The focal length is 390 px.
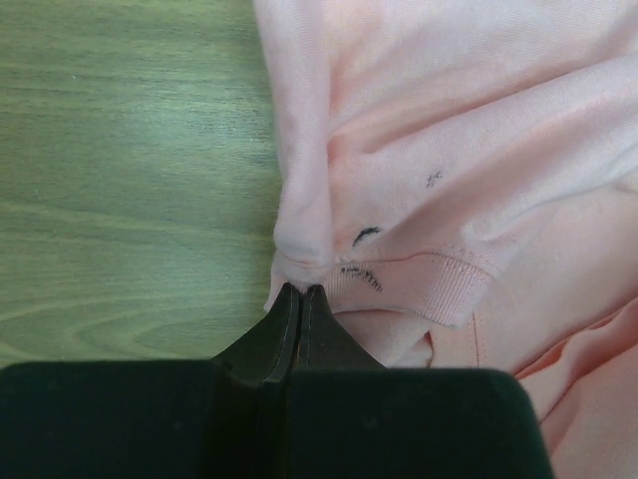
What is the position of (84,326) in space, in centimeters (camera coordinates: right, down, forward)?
(-9.7, 3.4, 15.8)

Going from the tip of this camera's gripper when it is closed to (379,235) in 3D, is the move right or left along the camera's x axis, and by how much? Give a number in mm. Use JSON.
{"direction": "right", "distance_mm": 29}

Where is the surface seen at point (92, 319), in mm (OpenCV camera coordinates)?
(-93, 31, 157)

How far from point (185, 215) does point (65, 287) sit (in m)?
0.058

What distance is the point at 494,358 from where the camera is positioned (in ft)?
0.559

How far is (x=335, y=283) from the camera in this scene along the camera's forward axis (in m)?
0.159

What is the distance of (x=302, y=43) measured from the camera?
0.404 feet

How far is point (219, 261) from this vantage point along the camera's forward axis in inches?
5.94

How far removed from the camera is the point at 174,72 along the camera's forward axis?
130 millimetres

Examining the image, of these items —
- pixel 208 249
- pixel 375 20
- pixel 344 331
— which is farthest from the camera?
pixel 208 249

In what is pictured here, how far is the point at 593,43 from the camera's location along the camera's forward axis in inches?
5.25

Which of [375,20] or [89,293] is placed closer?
[375,20]

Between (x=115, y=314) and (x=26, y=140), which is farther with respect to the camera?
(x=115, y=314)

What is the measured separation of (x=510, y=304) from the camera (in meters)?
0.164

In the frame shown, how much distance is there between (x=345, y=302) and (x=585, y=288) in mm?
101

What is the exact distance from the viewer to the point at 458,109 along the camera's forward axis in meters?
0.141

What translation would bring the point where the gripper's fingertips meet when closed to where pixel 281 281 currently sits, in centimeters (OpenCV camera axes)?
(-0.9, -0.4, 0.2)

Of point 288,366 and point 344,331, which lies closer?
point 288,366

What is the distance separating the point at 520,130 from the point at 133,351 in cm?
17.4

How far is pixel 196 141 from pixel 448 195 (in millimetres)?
94

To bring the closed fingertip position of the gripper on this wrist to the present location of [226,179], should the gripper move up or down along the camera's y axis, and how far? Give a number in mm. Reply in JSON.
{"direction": "up", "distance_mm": 42}

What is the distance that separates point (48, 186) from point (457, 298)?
157 millimetres

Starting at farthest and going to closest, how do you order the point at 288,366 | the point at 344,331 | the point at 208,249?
the point at 208,249
the point at 344,331
the point at 288,366

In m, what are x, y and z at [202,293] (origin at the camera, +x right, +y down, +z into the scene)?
(-0.047, 0.020, 0.155)

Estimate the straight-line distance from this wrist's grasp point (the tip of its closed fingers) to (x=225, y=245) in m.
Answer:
0.035

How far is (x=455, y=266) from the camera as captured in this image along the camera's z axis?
14.8 centimetres

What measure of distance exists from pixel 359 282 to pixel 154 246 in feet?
0.266
